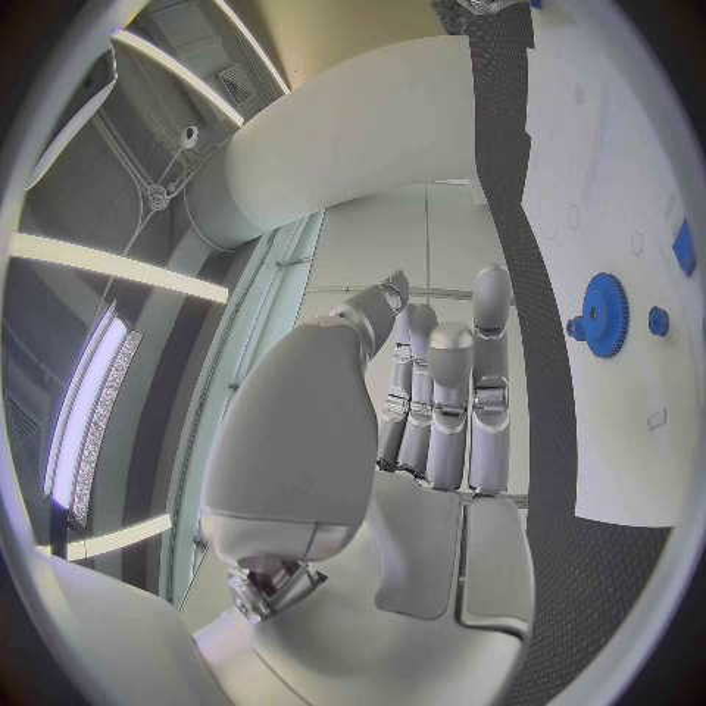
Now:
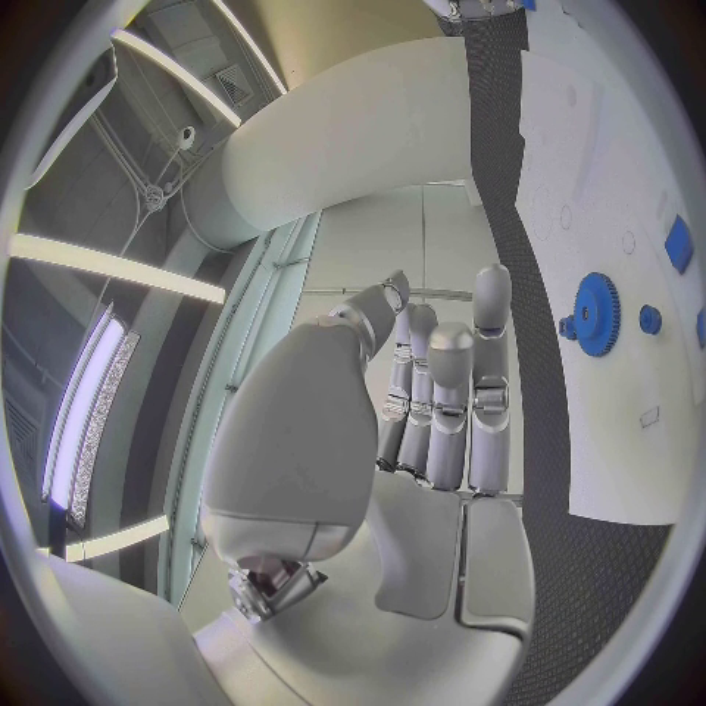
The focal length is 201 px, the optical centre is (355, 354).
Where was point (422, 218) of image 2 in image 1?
[426, 217]
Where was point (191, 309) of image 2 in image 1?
[195, 308]
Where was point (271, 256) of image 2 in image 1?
[274, 256]
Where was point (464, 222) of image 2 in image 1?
[467, 222]
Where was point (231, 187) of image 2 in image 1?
[234, 186]
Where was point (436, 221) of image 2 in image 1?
[439, 220]
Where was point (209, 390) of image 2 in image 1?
[212, 389]
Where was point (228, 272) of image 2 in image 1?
[231, 272]
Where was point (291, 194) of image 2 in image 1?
[295, 194]
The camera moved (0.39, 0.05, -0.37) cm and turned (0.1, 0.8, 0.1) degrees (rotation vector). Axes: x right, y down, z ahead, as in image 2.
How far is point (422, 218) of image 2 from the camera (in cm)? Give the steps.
Match in image 1: (426, 217)
Lens distortion: too large to triangulate
Depth ≈ 134.4 cm
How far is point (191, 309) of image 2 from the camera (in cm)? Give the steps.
Match in image 1: (195, 308)
Lens distortion: too large to triangulate
Depth ≈ 156.7 cm
